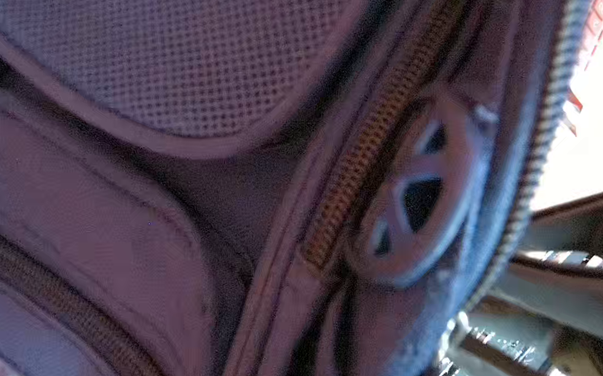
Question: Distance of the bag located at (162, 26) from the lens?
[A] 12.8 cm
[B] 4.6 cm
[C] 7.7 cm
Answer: [C] 7.7 cm

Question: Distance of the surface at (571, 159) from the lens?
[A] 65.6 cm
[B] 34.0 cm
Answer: [B] 34.0 cm

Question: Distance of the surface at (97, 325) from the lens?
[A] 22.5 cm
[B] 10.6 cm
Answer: [B] 10.6 cm

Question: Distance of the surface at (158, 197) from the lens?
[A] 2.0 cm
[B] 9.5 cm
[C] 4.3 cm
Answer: [B] 9.5 cm

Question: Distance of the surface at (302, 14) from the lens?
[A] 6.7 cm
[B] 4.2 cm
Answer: [A] 6.7 cm

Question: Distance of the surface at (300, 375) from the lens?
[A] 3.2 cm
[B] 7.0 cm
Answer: [B] 7.0 cm

